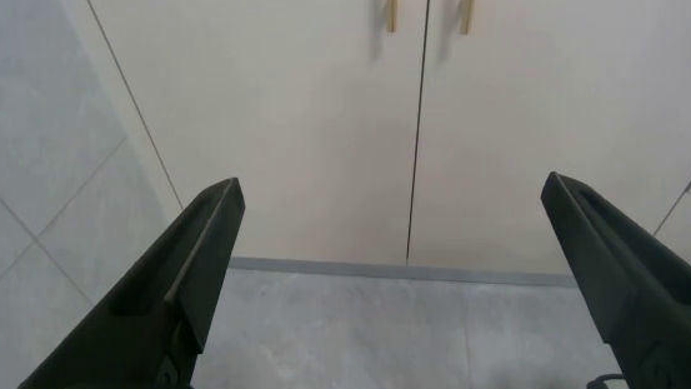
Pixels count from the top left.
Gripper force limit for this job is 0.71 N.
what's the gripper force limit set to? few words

0.71 N

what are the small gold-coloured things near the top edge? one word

Handles

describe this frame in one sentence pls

A wrist or gripper camera view with two dark gripper fingers at the sides, facing closed off-white cabinet doors above a grey tiled floor.

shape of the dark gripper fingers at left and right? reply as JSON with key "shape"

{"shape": "tapered wedge"}

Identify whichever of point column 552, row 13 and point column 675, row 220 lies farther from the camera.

Point column 675, row 220

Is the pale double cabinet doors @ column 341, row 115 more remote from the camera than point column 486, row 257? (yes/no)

No

